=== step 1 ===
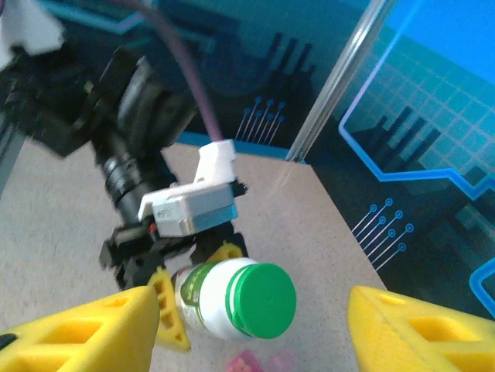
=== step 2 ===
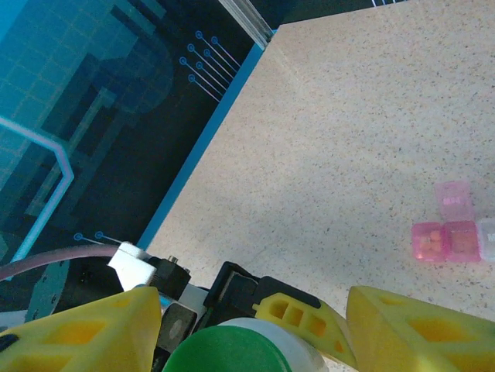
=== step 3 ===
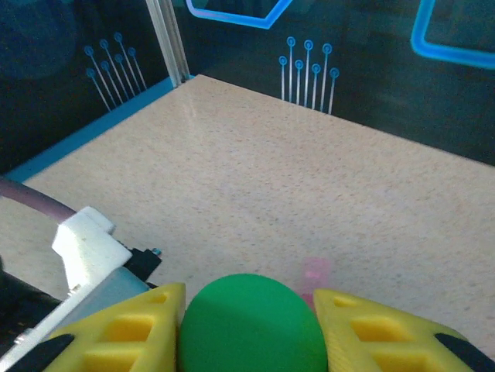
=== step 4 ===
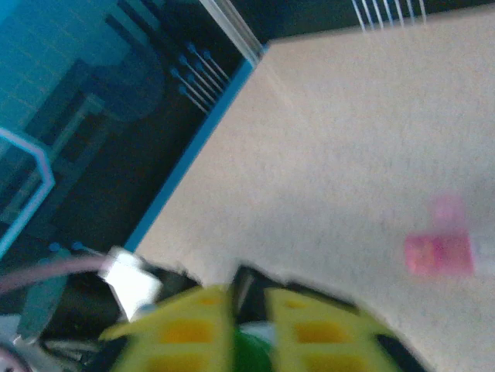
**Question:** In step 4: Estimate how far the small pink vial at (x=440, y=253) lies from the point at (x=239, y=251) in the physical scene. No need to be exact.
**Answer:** Around 282 mm, point to point.

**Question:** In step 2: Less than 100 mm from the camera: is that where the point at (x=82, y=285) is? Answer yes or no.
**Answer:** no

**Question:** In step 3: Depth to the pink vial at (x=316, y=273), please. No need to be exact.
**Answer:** 373 mm, roughly.

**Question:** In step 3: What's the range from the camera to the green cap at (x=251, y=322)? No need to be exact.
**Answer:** That's 68 mm.

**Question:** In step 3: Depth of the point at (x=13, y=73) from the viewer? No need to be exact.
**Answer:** Around 537 mm.

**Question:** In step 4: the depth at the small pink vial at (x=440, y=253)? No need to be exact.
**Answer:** 304 mm.

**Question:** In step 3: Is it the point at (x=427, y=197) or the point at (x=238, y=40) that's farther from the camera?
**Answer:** Farther: the point at (x=238, y=40)

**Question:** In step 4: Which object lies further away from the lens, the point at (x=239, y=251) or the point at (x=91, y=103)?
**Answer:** Looks like the point at (x=91, y=103).

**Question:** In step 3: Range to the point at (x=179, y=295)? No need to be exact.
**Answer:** Roughly 82 mm from the viewpoint.

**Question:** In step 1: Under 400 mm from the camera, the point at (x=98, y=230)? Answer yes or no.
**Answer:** no

